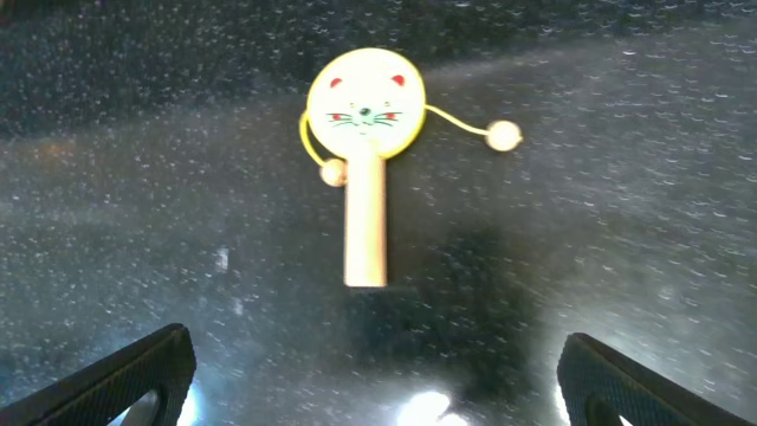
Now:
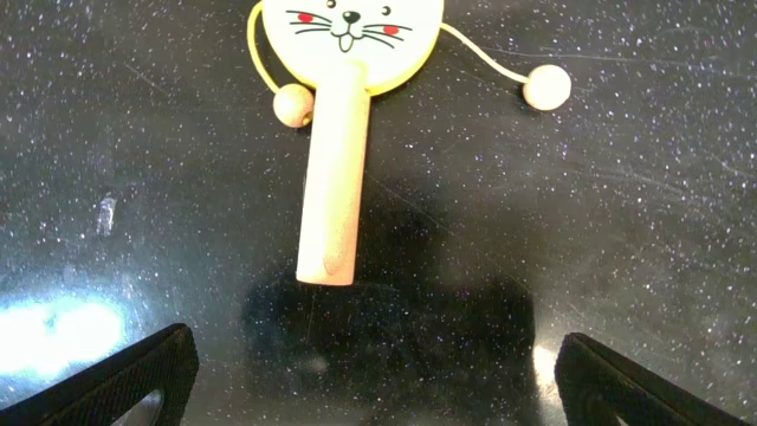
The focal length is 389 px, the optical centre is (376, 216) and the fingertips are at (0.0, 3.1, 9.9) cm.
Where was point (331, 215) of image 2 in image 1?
[364, 240]
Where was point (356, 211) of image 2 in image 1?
[382, 236]
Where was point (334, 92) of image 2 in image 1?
[358, 161]
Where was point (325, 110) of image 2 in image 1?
[354, 173]
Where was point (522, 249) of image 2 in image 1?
[506, 251]
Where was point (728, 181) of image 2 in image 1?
[657, 182]
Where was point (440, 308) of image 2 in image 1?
[452, 301]
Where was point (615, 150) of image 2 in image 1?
[564, 171]
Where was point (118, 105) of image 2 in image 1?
[226, 188]
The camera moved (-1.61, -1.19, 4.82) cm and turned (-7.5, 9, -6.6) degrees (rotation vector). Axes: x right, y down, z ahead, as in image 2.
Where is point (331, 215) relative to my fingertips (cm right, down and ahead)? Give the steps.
In image 1: (364, 240)
Lens distortion: small
Corrected for the turn = (364, 240) rotated by (7.5, -9, 6.6) degrees = (302, 184)
Shift in y = 184 - 215 = -31 px
Pixels from centre = 184 - 216 = -32 px
Depth = (focal length · move down - pixels from centre · move ahead) / shift = (389 · (-1.19) - (-32) · 4.82) / (-31) = (-462.91 - (-154.24)) / (-31) = -308.67 / (-31) = 10.0 cm
Right of the camera = (x - centre x) · depth / focal length = (331 - 376) · 10.0 / 389 = -1.2 cm
Down from the camera = (y - centre y) · depth / focal length = (215 - 216) · 10.0 / 389 = 0.0 cm
From the fingertips = (right, down, depth) - fingertips = (-1.2, 0.0, 10.0) - (0.0, 3.1, 9.9) = (-1.2, -3.1, 0.1) cm
Between the fingers? no
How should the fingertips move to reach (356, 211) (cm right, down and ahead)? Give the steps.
In image 1: (382, 236)
Lens distortion: small
Corrected for the turn = (382, 236) rotated by (7.5, -9, 6.6) degrees = (321, 182)
Shift in x = 321 - 356 = -35 px
Pixels from centre = 321 - 376 = -55 px
Depth = (focal length · move right - pixels from centre · move ahead) / shift = (389 · (-1.61) - (-55) · 4.82) / (-35) = (-626.29 - (-265.1)) / (-35) = -361.19 / (-35) = 10.3 cm
Right of the camera = (x - centre x) · depth / focal length = (356 - 376) · 10.3 / 389 = -0.5 cm
Down from the camera = (y - centre y) · depth / focal length = (211 - 216) · 10.3 / 389 = -0.1 cm
From the fingertips = (right, down, depth) - fingertips = (-0.5, -0.1, 10.3) - (0.0, 3.1, 9.9) = (-0.5, -3.2, 0.4) cm
Between the fingers? no
